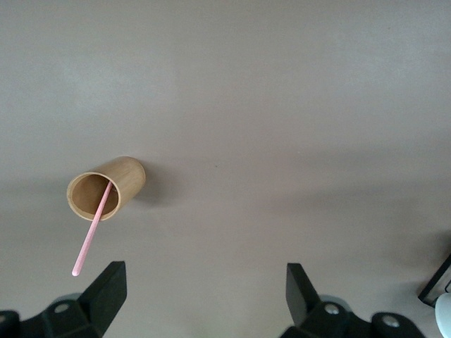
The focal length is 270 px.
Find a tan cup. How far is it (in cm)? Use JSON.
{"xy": [124, 172], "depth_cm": 45.7}
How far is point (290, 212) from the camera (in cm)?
54.3
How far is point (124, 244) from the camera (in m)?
0.566
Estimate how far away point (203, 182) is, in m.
0.532
